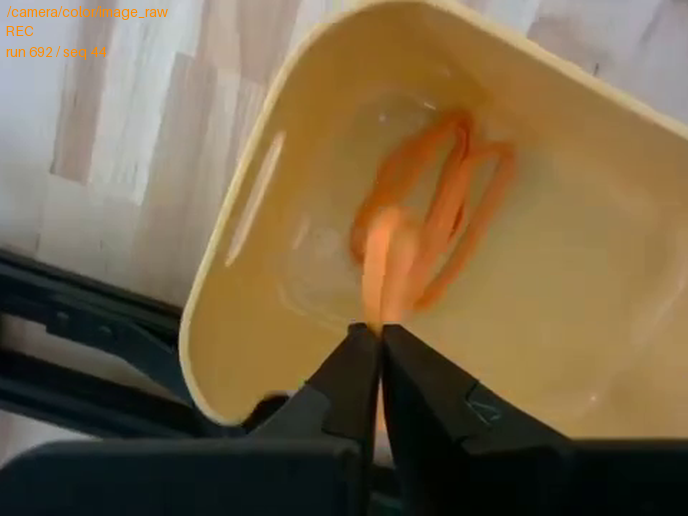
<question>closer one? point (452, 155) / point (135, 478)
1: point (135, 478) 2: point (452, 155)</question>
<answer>1</answer>
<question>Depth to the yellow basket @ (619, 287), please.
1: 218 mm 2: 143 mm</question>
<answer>1</answer>
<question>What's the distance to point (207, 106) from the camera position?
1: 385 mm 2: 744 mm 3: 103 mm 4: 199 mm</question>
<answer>4</answer>
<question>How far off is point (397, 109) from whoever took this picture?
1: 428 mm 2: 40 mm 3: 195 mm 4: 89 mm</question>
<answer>3</answer>
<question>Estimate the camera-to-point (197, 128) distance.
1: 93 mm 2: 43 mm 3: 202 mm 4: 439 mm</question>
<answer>3</answer>
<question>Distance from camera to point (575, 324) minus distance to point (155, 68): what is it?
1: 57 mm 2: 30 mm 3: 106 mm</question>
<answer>2</answer>
